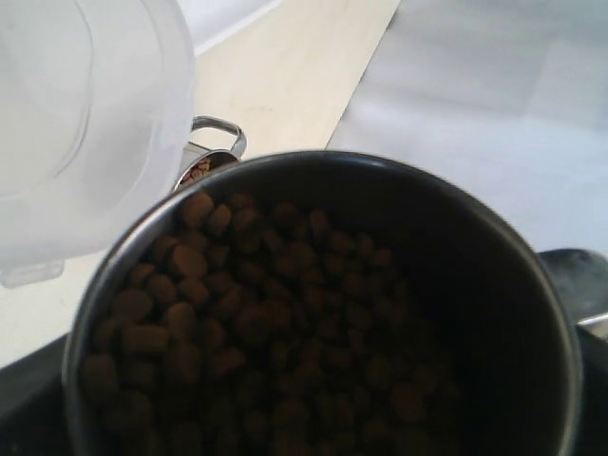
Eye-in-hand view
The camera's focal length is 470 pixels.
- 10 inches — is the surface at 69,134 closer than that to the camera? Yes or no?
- Yes
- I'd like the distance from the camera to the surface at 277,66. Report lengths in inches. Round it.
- Around 19 inches
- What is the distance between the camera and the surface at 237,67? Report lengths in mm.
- Around 436 millimeters
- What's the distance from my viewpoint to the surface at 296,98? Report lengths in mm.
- Around 548 millimeters
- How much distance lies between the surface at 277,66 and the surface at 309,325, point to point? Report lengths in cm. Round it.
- Around 44 centimeters
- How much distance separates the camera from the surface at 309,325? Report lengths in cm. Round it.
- Around 9 centimeters
